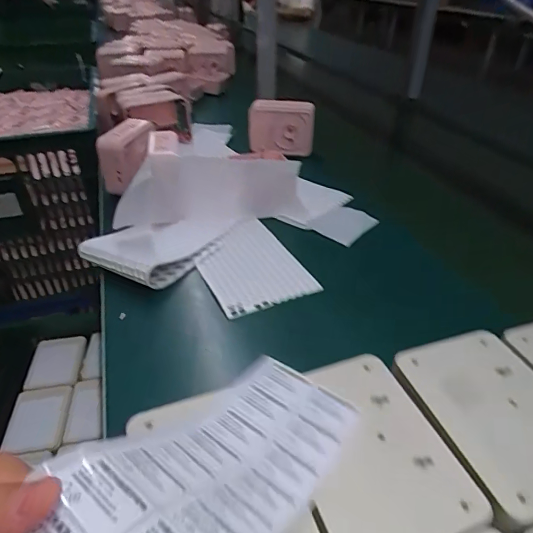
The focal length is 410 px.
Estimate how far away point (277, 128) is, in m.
0.797
